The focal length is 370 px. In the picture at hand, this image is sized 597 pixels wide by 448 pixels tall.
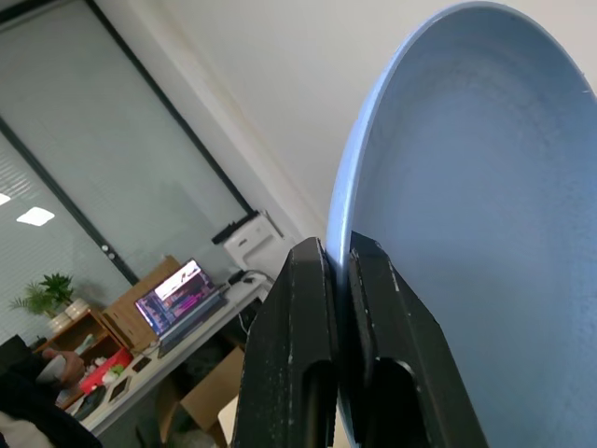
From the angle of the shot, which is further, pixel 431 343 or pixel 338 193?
pixel 338 193

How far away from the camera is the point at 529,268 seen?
0.161 metres

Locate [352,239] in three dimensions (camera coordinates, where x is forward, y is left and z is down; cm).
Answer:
(8.3, -1.3, 0.3)

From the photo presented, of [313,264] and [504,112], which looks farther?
[504,112]

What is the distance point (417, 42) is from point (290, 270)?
8.4cm

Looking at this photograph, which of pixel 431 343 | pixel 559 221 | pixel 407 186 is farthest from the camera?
pixel 559 221

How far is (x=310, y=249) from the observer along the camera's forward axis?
82 millimetres

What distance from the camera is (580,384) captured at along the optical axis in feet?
0.509

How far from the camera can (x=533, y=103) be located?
16.2 cm

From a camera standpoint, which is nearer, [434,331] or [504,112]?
[434,331]

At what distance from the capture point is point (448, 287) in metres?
0.131

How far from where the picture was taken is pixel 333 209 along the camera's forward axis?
89 mm

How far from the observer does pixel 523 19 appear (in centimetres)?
13.3

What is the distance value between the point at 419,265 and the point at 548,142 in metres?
0.103

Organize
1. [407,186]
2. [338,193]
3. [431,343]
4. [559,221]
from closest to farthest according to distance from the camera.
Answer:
[431,343], [338,193], [407,186], [559,221]

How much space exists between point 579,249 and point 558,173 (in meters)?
0.038

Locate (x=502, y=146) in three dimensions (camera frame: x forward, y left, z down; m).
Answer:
(0.155, -0.088, -0.033)

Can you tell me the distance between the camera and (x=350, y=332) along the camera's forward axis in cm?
7.2

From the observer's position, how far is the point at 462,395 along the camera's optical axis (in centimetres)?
5.9

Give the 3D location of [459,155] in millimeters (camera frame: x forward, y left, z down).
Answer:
(140, -63, -26)

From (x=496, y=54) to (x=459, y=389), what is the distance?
134 mm

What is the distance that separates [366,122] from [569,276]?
5.92 inches
